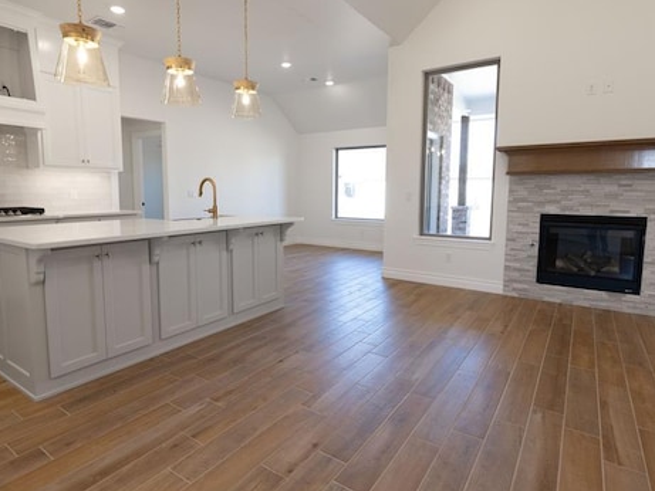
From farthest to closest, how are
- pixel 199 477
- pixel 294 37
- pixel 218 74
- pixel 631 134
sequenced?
pixel 218 74
pixel 294 37
pixel 631 134
pixel 199 477

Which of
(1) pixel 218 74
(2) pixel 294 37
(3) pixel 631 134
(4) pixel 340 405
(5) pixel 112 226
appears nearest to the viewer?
(4) pixel 340 405

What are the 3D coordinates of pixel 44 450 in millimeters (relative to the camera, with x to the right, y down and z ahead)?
(-1331, 960, 1776)

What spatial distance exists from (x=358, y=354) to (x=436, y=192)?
2956 millimetres

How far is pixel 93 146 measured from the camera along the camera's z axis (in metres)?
4.45

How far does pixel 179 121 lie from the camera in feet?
19.3

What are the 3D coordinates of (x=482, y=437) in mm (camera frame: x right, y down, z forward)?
(753, 946, 2058)

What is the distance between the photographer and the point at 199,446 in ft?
6.15

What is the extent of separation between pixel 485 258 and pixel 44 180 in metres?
5.29

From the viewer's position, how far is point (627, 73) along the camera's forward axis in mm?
3904

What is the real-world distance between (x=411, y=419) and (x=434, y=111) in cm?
402

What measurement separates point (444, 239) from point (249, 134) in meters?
4.23

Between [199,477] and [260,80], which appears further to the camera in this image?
[260,80]

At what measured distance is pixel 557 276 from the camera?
4483 mm

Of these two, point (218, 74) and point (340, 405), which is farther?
point (218, 74)

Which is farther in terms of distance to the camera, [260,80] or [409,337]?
[260,80]

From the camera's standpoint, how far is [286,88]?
723cm

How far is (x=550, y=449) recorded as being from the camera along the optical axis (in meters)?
1.99

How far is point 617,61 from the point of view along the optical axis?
3.93 m

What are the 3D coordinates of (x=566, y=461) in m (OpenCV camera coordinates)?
(1.06, 0.97, 1.91)

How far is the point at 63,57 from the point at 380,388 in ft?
9.04

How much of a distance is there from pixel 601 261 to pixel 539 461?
10.4 feet

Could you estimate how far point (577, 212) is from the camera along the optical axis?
432 centimetres
